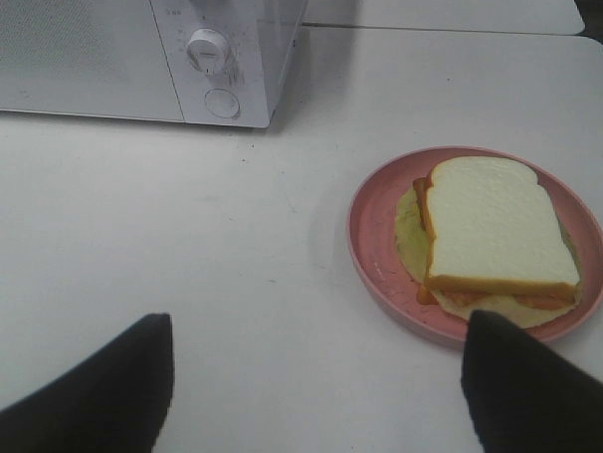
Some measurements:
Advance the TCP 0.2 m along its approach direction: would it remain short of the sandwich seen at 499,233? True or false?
True

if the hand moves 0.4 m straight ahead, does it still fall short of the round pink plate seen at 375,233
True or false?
False

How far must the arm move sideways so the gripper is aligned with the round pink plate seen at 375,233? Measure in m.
About 0.06 m to the right.

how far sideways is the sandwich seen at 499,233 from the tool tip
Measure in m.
For the sandwich seen at 499,233: 0.14 m to the right.

